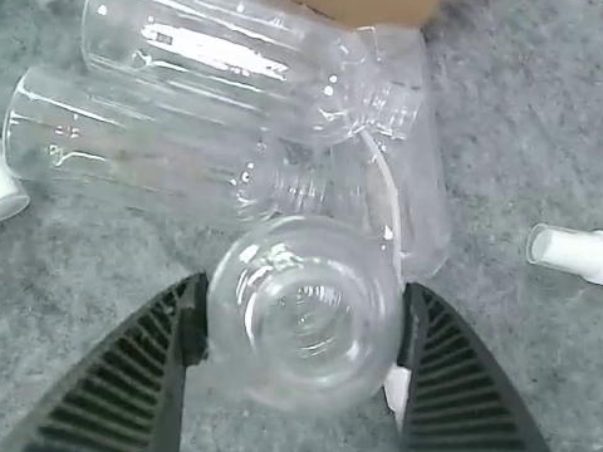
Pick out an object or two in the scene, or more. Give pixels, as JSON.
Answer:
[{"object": "clear plastic bottle", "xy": [302, 344]}]

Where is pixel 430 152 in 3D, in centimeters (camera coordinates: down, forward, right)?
(-3.2, 24.4, 5.5)

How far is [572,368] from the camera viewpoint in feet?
0.79

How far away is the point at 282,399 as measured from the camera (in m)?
0.13

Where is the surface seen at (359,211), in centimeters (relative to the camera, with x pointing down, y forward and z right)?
(-0.6, 23.6, 2.4)

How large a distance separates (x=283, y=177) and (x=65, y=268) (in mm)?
92

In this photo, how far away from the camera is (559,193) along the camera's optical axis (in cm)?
25.5

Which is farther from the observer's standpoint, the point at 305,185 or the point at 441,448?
the point at 305,185

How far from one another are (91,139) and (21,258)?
53mm

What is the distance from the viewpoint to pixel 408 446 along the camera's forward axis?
8.8cm

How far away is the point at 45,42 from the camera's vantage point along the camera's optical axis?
23.0cm

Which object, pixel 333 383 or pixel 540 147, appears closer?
pixel 333 383

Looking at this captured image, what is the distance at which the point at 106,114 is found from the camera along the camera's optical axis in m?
0.23

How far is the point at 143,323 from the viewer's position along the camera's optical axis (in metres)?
0.12

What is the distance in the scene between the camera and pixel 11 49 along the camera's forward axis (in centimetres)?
22.7

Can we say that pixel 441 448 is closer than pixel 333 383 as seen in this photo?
Yes

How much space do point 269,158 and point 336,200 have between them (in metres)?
0.03

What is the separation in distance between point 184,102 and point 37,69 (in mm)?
63
